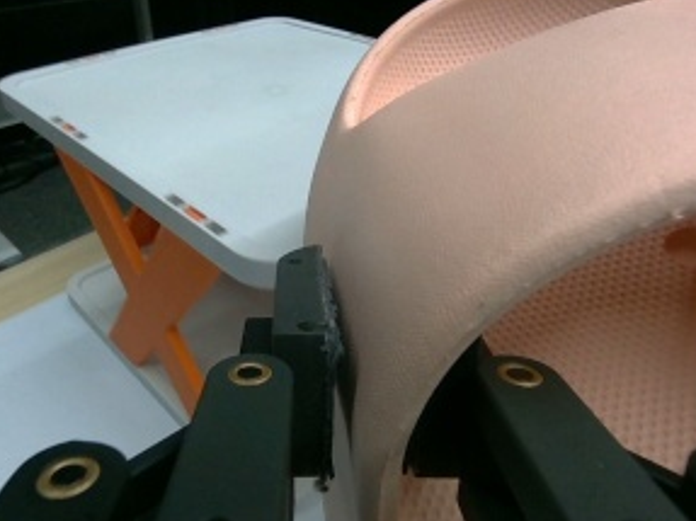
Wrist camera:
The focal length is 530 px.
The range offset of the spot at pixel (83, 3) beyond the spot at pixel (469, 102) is 170 cm.
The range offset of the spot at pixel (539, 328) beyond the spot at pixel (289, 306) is 8 cm.
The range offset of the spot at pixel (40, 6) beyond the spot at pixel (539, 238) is 163 cm.
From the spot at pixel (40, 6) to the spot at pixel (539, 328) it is 209 cm.
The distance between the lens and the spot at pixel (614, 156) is 7 cm.
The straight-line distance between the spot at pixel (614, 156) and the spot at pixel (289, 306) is 5 cm.
